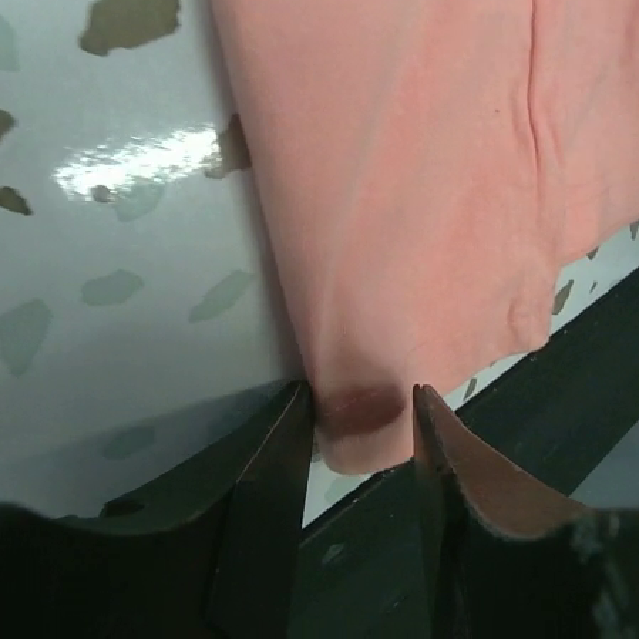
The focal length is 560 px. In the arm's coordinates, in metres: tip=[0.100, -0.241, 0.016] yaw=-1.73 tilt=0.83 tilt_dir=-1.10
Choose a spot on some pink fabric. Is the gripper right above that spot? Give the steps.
Pink fabric: at (458, 120)
Spot straight below the gripper: (348, 386)
Error right in the image ≈ 0.044 m
Error up in the image ≈ 0.067 m
Image right, in the arm's axes = (cos(yaw), sin(yaw)) = (cos(-1.73), sin(-1.73)) = (-0.159, -0.987)
Image up, in the arm's axes = (-sin(yaw), cos(yaw)) = (0.987, -0.159)
Move = error right × image right + error up × image up = 0.044 × (-0.159, -0.987) + 0.067 × (0.987, -0.159) = (0.059, -0.054) m
Goal = tip + move = (0.100, -0.241) + (0.059, -0.054) = (0.159, -0.295) m
Length of the move = √(0.059² + (-0.054)²) = 0.080 m
Lined up (within 0.02 m)? 0.080 ≥ 0.02, so no
